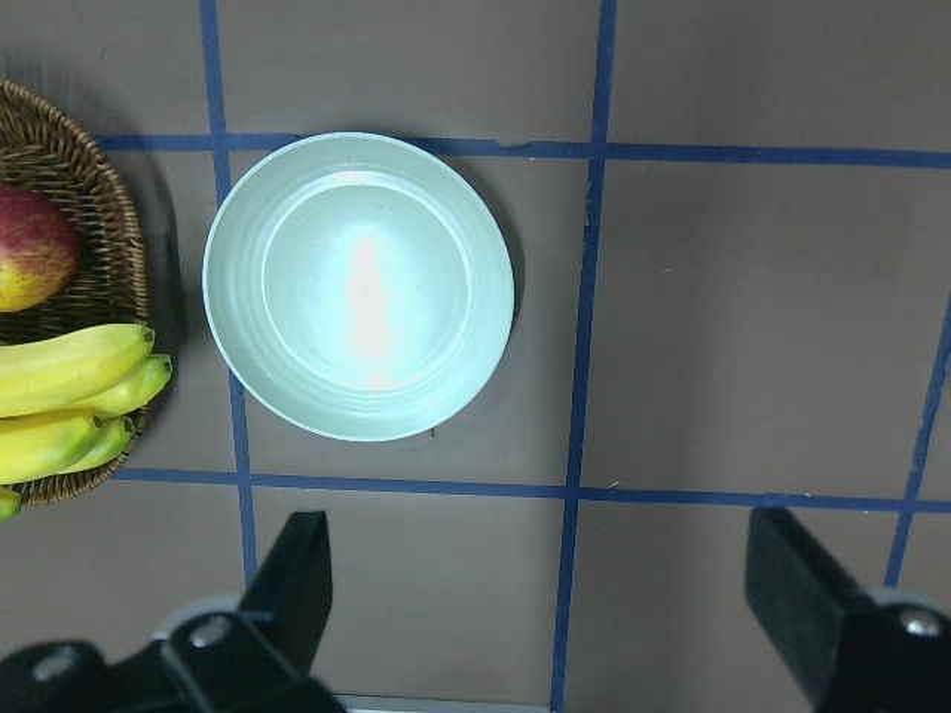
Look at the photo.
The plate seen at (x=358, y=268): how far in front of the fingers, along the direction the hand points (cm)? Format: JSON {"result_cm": 30.5}
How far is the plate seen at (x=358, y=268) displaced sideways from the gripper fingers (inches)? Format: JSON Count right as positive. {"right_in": -4.0}
